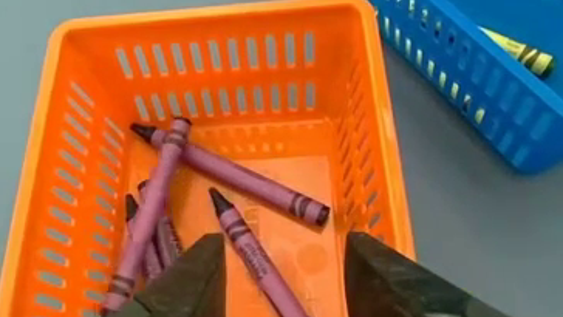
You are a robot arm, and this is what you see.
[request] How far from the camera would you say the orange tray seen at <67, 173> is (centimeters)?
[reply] 16.6
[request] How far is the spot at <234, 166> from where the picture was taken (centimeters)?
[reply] 19.9
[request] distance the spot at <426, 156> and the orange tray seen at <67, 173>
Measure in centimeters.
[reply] 13.7
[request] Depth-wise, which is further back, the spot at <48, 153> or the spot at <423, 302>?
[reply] spot at <48, 153>
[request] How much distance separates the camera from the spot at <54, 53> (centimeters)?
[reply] 17.0
